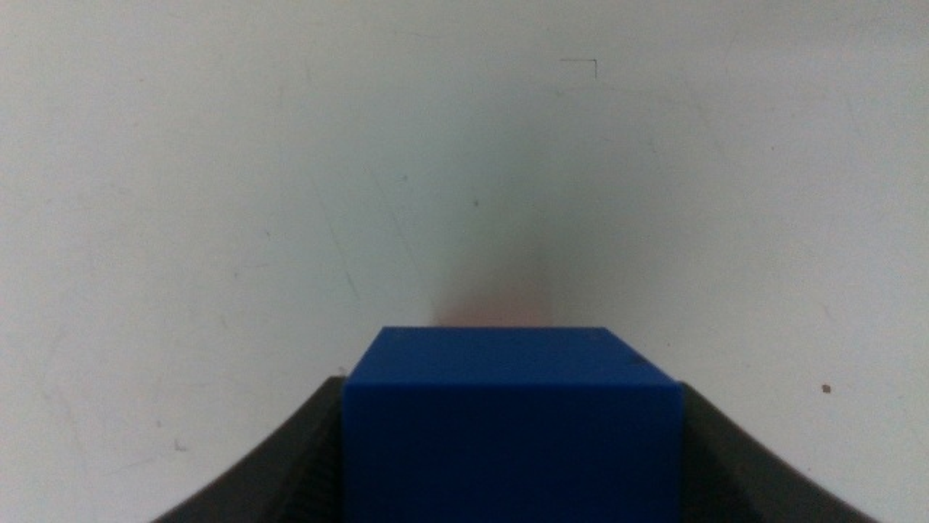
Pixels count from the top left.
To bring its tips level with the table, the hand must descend 13.0 centimetres.
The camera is 25.1 centimetres above the table.
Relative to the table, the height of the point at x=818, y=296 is 0.0 centimetres.
